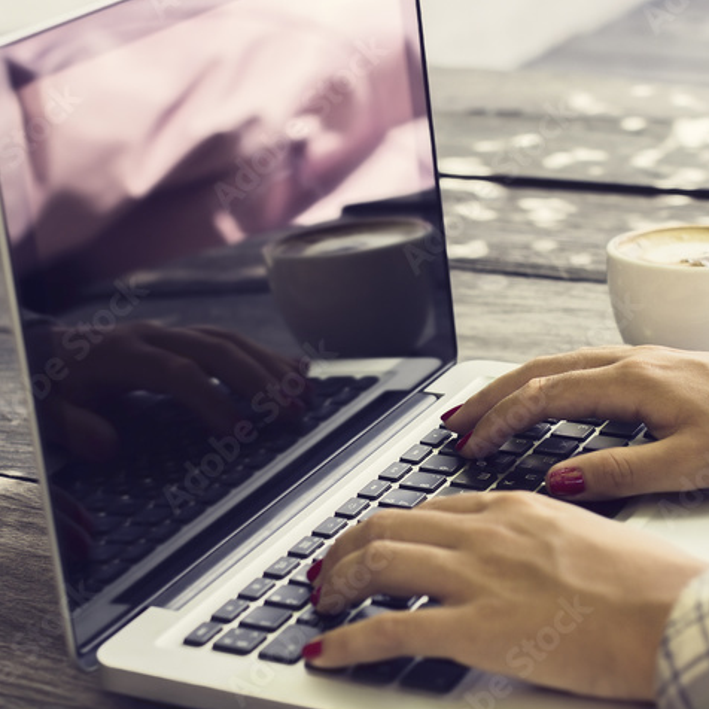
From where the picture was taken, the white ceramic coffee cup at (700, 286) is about nine hundred seventy-five millimetres away.
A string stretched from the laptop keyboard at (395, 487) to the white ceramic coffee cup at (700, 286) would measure one hundred ninety-three millimetres.
